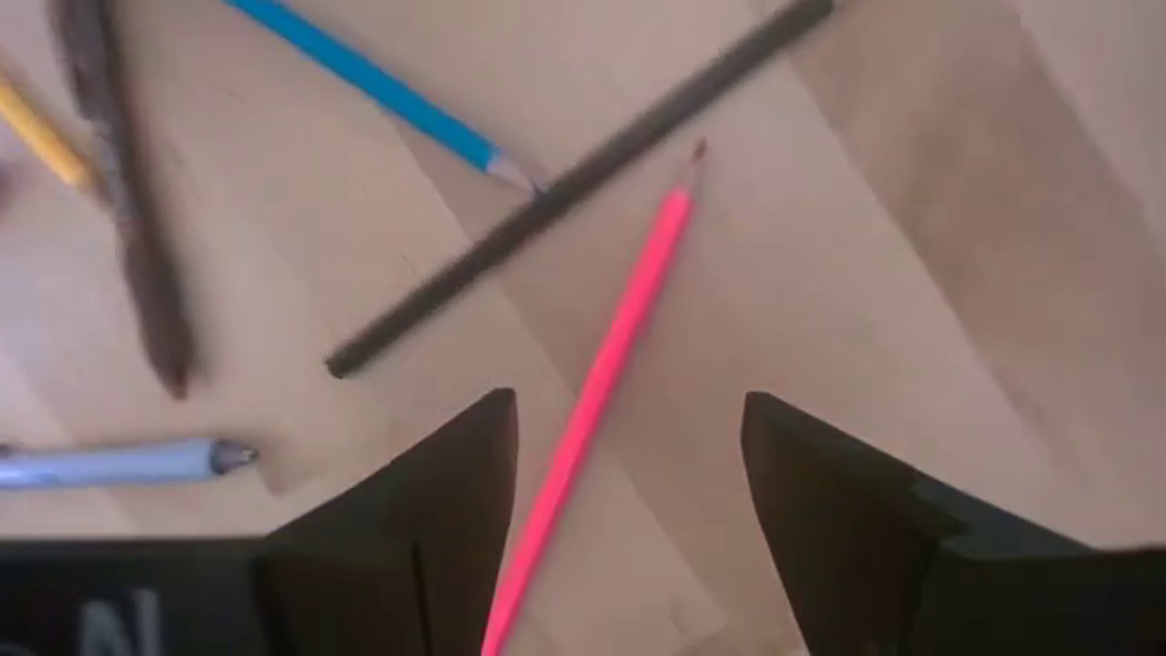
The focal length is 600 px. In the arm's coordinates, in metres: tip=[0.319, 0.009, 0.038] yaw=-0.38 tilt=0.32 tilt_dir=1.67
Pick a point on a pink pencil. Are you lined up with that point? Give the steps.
Pink pencil: at (611, 365)
Where the gripper would land: (651, 383)
Offset right in the image ≈ -0.011 m
Offset up in the image ≈ 0.005 m
Image right, in the arm's axes = (cos(yaw), sin(yaw)) = (cos(-0.38), sin(-0.38)) = (0.929, -0.371)
Image up, in the arm's axes = (-sin(yaw), cos(yaw)) = (0.371, 0.929)
Move = offset right * image right + offset up * image up = -0.011 * (0.929, -0.371) + 0.005 * (0.371, 0.929) = (-0.008, 0.009) m
New position = tip + move = (0.319, 0.009) + (-0.008, 0.009) = (0.311, 0.018) m
Length of the move = sqrt((-0.008)^2 + 0.009^2) = 0.012 m
Lined up (within 0.02 m)? 0.012 < 0.02, so yes
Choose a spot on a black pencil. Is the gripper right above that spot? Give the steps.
Black pencil: at (583, 183)
Where the gripper would land: (651, 383)
Offset right in the image ≈ -0.019 m
Offset up in the image ≈ 0.052 m
Image right, in the arm's axes = (cos(yaw), sin(yaw)) = (cos(-0.38), sin(-0.38)) = (0.929, -0.371)
Image up, in the arm's axes = (-sin(yaw), cos(yaw)) = (0.371, 0.929)
Move = offset right * image right + offset up * image up = -0.019 * (0.929, -0.371) + 0.052 * (0.371, 0.929) = (0.002, 0.055) m
New position = tip + move = (0.319, 0.009) + (0.002, 0.055) = (0.321, 0.064) m
Length of the move = sqrt(0.002^2 + 0.055^2) = 0.055 m
Lined up (within 0.02 m)? 0.055 >= 0.02, so no
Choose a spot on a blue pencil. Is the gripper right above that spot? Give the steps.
Blue pencil: at (374, 82)
Where the gripper would land: (651, 383)
Offset right in the image ≈ -0.074 m
Offset up in the image ≈ 0.078 m
Image right, in the arm's axes = (cos(yaw), sin(yaw)) = (cos(-0.38), sin(-0.38)) = (0.929, -0.371)
Image up, in the arm's axes = (-sin(yaw), cos(yaw)) = (0.371, 0.929)
Move = offset right * image right + offset up * image up = -0.074 * (0.929, -0.371) + 0.078 * (0.371, 0.929) = (-0.040, 0.100) m
New position = tip + move = (0.319, 0.009) + (-0.040, 0.100) = (0.279, 0.109) m
Length of the move = sqrt((-0.040)^2 + 0.100^2) = 0.108 m
Lined up (within 0.02 m)? 0.108 >= 0.02, so no
